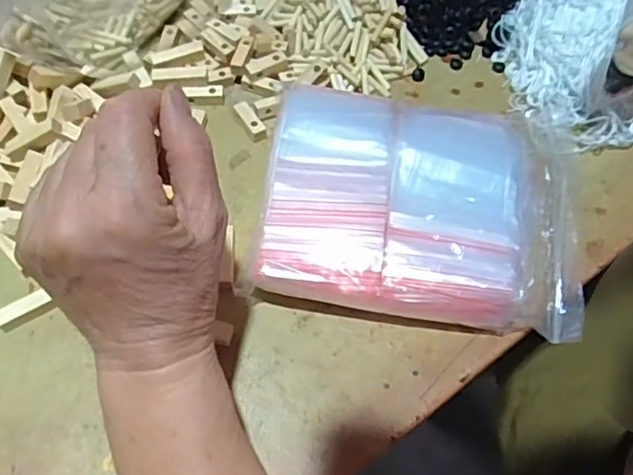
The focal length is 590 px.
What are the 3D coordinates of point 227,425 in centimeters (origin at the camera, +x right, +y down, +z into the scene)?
(-4.0, 8.4, 26.6)

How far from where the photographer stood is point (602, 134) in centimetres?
43.5

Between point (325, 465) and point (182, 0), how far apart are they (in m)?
0.374

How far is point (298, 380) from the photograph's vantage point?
0.349 meters

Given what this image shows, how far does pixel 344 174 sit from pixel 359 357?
11.5 centimetres

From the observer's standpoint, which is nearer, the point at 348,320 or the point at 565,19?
the point at 348,320

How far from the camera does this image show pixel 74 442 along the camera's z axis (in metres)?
0.321

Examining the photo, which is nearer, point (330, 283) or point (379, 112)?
point (330, 283)

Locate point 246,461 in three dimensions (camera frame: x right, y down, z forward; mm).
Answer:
(-32, 102, 269)

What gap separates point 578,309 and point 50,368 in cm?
30.3

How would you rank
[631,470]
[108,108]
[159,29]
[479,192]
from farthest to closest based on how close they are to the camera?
[159,29]
[631,470]
[479,192]
[108,108]

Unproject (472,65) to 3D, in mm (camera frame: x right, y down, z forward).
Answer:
(124, -138, 482)

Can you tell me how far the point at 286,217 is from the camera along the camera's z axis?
1.195ft

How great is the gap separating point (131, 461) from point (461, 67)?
0.377 metres

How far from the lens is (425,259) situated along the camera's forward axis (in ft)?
1.158

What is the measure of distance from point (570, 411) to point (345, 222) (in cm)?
27.9

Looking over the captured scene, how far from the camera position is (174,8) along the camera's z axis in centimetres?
47.9

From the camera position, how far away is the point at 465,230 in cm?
36.5

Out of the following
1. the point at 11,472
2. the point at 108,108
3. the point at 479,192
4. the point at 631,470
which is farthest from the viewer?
the point at 631,470

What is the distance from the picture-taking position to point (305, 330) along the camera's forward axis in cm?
36.5

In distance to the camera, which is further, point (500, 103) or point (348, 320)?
point (500, 103)

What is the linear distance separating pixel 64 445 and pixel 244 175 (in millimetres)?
205

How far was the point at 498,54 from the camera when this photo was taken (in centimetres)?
48.2
